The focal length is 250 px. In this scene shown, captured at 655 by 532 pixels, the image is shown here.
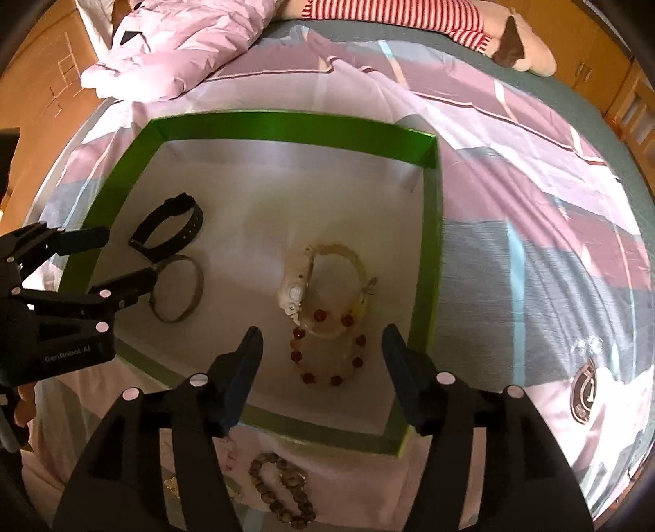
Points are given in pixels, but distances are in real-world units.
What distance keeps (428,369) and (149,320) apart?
8.71 inches

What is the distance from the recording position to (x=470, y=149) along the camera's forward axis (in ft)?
0.728

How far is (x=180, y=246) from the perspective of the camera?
0.196 m

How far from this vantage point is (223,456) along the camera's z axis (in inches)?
5.69

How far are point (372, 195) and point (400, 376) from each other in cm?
16.9

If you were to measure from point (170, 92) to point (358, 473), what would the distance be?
56.1cm

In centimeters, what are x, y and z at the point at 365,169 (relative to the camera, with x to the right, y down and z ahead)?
(3.7, -8.5, 20.7)

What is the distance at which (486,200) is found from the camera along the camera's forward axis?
19.3 centimetres

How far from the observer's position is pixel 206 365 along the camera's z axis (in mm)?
172

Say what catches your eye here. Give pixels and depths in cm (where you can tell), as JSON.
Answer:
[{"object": "green box", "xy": [286, 131], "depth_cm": 18.6}, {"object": "striped plush toy", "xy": [389, 16]}, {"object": "black strap", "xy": [179, 202], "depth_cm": 20.9}, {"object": "grey bangle", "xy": [201, 286]}, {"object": "red-beaded bracelet", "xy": [296, 356]}, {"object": "brown bead bracelet", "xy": [283, 491]}]

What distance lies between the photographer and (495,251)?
19.4cm

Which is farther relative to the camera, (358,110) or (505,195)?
(358,110)

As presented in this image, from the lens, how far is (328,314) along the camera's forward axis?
155 millimetres

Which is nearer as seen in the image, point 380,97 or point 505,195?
point 505,195

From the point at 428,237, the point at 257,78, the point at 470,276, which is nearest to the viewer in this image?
the point at 428,237

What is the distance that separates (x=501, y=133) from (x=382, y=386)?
0.372 metres

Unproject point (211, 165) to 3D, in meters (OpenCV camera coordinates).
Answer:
(-0.122, -0.110, 0.240)

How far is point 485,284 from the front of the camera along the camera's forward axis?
18.7cm
